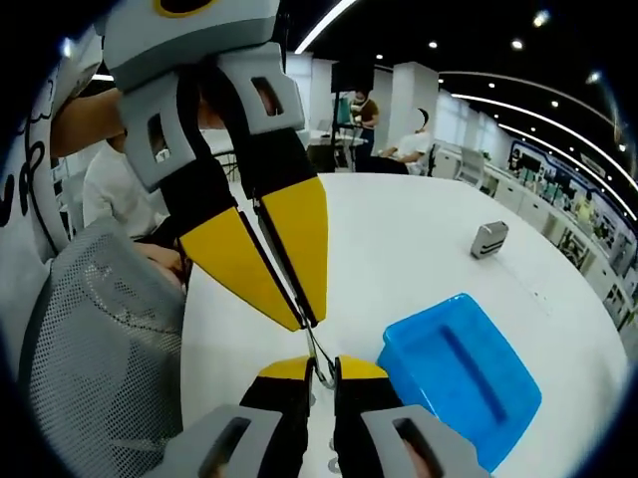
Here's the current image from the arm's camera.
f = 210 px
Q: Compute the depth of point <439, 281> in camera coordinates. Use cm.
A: 29.7cm
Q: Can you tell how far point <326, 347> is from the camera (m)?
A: 0.210m
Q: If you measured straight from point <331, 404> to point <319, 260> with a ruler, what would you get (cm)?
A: 16.4cm
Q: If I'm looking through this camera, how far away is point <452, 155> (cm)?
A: 261.7cm
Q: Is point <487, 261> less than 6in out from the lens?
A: no
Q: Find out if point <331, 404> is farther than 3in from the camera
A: yes
